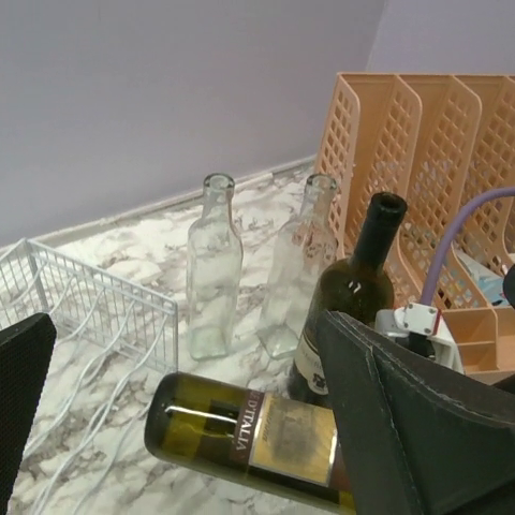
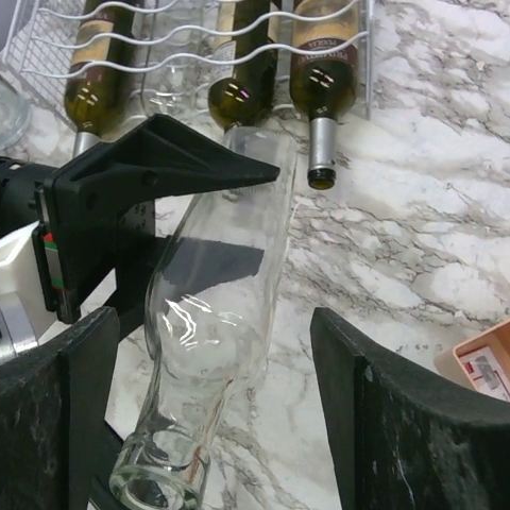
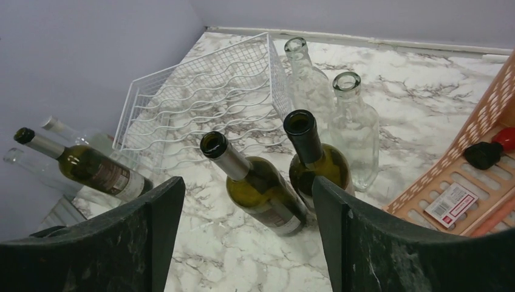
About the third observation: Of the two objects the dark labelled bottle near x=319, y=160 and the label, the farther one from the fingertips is the label.
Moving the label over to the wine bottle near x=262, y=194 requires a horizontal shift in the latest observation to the left.
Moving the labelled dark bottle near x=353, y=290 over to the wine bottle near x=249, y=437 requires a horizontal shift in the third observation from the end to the left.
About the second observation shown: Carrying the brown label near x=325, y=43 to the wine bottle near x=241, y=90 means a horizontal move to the left in the frame.
